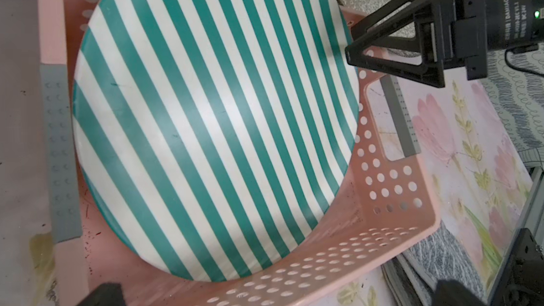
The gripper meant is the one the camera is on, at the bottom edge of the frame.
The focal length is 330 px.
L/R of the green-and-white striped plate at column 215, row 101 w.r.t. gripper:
left
